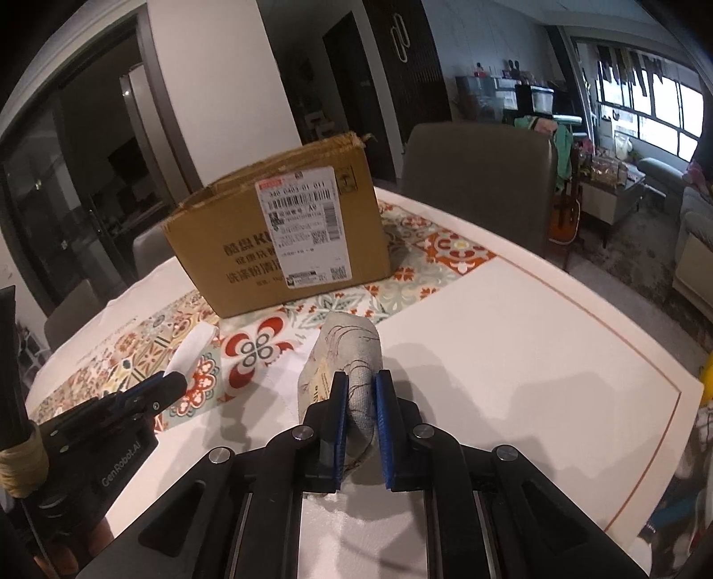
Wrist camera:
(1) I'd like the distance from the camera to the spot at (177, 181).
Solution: It's roughly 120.1 centimeters from the lens.
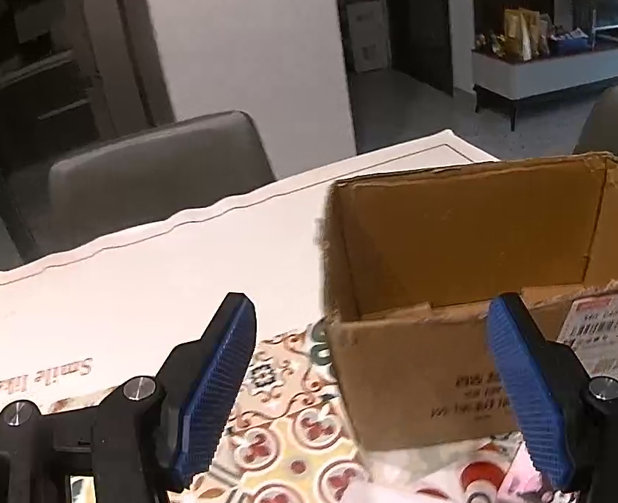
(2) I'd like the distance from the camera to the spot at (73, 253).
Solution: It's roughly 61.0 centimeters from the lens.
